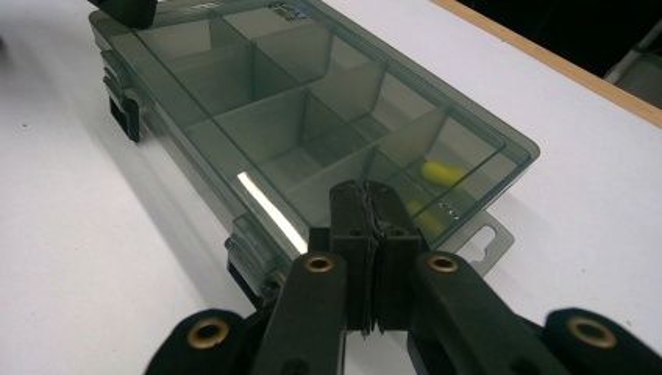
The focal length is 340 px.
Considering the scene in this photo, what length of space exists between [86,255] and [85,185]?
0.039 metres

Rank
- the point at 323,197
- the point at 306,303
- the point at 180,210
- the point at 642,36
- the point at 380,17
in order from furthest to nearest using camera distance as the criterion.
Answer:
the point at 642,36 → the point at 380,17 → the point at 180,210 → the point at 323,197 → the point at 306,303

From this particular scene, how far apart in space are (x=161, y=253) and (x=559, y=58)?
471mm

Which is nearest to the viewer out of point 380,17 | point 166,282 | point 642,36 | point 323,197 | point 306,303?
point 306,303

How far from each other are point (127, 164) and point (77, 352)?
90 millimetres

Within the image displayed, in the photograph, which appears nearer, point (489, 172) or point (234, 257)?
point (234, 257)

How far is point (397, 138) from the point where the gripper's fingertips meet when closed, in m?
0.059

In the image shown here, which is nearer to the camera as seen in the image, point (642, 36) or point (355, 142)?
point (355, 142)

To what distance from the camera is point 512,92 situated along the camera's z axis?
287 mm

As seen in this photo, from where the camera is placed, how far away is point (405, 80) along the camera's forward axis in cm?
19.7

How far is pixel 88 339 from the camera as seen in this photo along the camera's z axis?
0.121m

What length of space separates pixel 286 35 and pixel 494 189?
0.473 feet

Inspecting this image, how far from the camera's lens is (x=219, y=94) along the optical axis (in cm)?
19.8

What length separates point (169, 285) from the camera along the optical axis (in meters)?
0.138

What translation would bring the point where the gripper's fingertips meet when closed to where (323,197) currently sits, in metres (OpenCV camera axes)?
(-0.011, -0.003, 0.006)

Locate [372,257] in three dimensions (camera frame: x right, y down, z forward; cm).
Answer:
(1.0, 1.6, 7.8)

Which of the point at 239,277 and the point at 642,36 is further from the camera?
the point at 642,36

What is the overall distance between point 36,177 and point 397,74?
19.3cm

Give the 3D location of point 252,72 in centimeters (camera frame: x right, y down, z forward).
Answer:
(-4.6, -6.8, 20.0)

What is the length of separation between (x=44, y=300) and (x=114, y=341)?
1.27 inches

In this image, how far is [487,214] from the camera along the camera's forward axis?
14.3 centimetres

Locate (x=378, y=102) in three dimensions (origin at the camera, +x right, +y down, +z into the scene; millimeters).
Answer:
(31, -55, 221)

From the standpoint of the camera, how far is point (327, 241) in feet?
0.276

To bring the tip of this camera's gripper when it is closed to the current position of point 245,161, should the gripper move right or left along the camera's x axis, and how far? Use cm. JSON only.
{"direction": "left", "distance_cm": 4.0}

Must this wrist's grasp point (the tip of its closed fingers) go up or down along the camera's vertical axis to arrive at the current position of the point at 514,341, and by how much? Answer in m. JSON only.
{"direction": "down", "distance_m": 0.016}

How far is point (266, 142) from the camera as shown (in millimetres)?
177

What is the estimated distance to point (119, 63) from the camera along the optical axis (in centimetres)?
15.9
